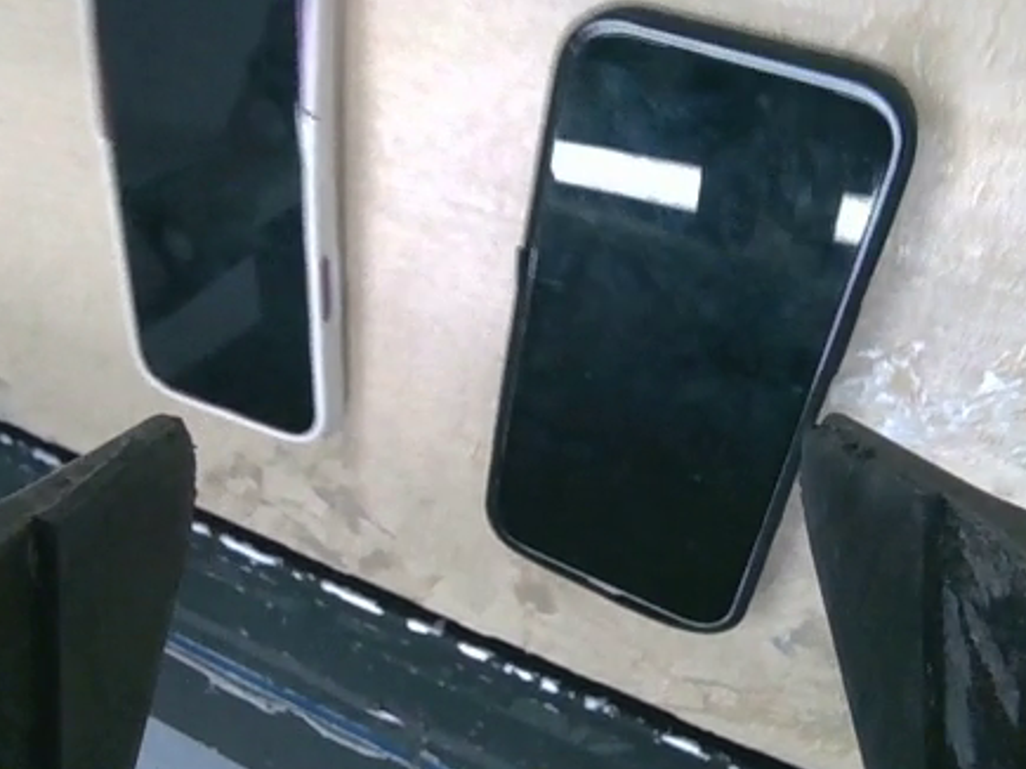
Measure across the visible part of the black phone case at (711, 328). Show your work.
True size ≈ 7.7 cm
Edge pixels: (517, 280), (840, 361)
Apparent size = √((840 − 517)² + (361 − 280)²) = 333 px
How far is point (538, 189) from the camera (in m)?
0.238
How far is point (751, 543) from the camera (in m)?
0.250
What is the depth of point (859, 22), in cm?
20.1
